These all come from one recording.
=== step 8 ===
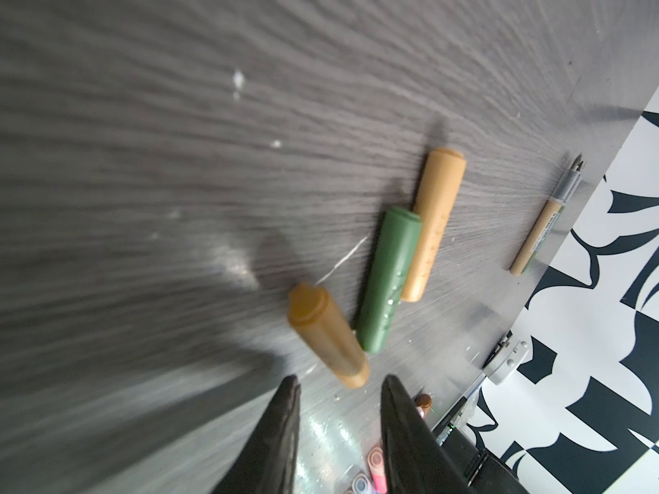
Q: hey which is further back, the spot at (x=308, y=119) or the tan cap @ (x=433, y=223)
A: The tan cap @ (x=433, y=223) is more distant.
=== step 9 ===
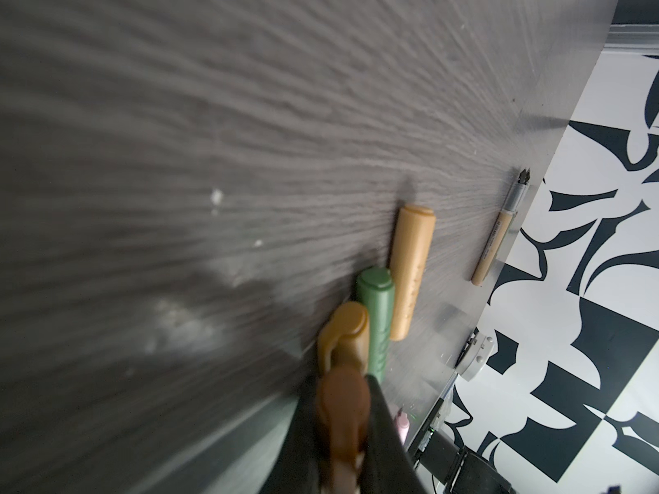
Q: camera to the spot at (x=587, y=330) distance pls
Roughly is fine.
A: It's roughly 603 mm from the lens.
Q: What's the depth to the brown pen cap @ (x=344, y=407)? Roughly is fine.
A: Its depth is about 70 mm.
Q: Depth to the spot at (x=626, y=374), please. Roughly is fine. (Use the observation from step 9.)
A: About 572 mm from the camera.
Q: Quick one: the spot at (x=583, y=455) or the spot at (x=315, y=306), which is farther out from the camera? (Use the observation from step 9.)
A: The spot at (x=583, y=455) is the more distant one.
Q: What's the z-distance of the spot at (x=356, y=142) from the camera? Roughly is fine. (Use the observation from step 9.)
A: The depth is 65 mm.
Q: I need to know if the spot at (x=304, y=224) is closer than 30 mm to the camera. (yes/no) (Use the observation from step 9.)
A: No.
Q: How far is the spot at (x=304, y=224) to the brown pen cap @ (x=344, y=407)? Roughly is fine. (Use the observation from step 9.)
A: Just about 44 mm.
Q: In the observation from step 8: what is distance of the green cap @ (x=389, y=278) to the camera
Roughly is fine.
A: Its depth is about 94 mm.
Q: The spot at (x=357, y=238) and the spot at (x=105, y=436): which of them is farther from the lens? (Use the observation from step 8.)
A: The spot at (x=357, y=238), I'd say.
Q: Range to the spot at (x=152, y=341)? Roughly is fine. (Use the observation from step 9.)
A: It's about 47 mm away.
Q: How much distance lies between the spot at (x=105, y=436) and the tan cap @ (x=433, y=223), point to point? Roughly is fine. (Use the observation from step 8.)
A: About 103 mm, straight-line.
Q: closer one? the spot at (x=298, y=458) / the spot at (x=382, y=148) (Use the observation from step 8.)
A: That would be the spot at (x=382, y=148).
